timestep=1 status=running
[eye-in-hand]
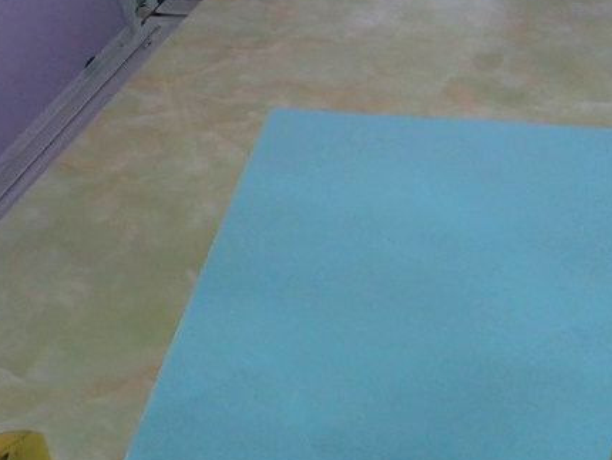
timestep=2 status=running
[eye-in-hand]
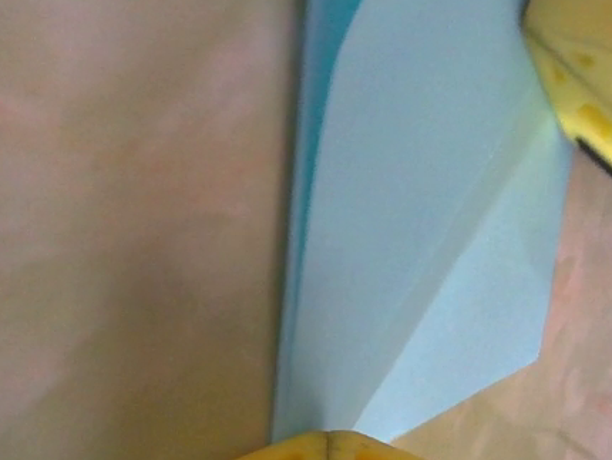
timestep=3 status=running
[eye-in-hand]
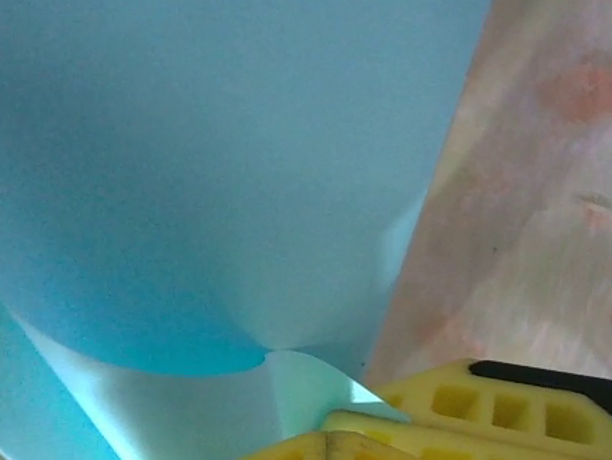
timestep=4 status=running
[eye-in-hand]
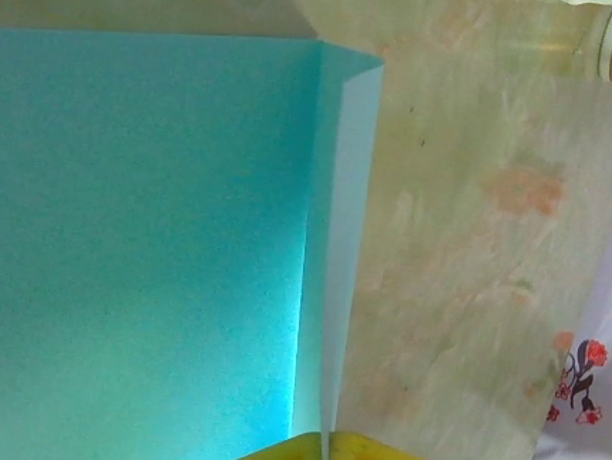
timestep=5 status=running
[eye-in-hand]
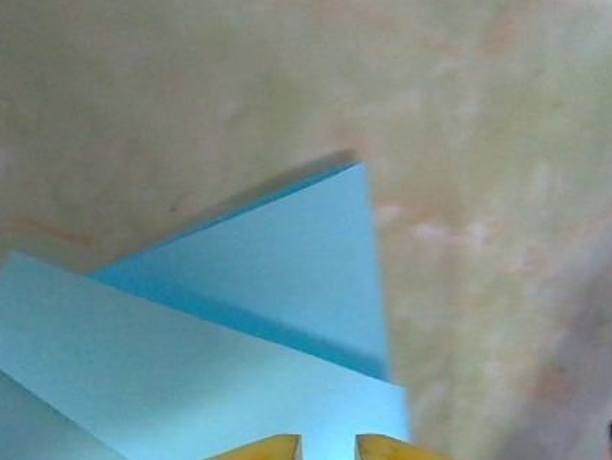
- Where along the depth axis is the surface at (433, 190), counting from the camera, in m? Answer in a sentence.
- It's 0.148 m away.
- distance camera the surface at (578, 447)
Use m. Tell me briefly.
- 0.272 m.
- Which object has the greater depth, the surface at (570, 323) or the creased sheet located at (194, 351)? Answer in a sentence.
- It's the surface at (570, 323).
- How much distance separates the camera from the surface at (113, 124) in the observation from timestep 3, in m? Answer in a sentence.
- The camera is 0.076 m from the surface at (113, 124) in the observation from timestep 3.
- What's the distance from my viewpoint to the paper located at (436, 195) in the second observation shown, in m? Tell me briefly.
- Maybe 0.103 m.
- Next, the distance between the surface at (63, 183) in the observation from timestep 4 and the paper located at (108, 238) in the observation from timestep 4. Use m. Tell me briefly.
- Best guess: 0.014 m.
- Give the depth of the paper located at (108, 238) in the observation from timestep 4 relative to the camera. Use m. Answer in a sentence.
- Its depth is about 0.107 m.
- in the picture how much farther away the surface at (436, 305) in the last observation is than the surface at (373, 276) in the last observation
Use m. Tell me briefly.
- 0.021 m.
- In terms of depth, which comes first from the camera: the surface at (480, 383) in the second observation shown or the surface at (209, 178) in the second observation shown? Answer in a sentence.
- It looks like the surface at (209, 178) in the second observation shown is nearer.
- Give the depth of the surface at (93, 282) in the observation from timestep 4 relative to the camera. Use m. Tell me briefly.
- 0.107 m, roughly.
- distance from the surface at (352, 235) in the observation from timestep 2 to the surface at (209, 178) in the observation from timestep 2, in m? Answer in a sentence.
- I get 0.029 m.
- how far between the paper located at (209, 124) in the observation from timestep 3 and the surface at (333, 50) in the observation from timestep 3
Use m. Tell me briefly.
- Close to 0.032 m.
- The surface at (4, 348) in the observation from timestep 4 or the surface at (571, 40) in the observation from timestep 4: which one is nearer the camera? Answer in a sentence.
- The surface at (4, 348) in the observation from timestep 4 is closer.
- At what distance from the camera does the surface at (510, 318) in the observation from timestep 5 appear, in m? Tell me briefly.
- 0.193 m, roughly.
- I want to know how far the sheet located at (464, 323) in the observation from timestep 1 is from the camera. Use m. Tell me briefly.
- Estimated at 0.197 m.
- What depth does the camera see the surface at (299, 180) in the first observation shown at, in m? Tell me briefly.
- Approximately 0.260 m.
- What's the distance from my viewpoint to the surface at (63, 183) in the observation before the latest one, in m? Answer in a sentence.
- I'd estimate 0.098 m.
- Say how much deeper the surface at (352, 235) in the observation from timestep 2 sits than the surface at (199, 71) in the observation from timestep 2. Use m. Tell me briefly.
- Approximately 0.024 m.
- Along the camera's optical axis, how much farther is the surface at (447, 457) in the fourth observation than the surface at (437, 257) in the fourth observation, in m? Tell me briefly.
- Just about 0.103 m.
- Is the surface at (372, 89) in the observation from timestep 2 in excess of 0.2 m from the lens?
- No.
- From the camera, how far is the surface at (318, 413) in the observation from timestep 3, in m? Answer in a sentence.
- It's 0.121 m away.
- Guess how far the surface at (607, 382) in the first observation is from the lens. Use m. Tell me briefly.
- Looks like 0.176 m.
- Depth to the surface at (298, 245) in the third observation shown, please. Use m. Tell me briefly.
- Depth: 0.110 m.
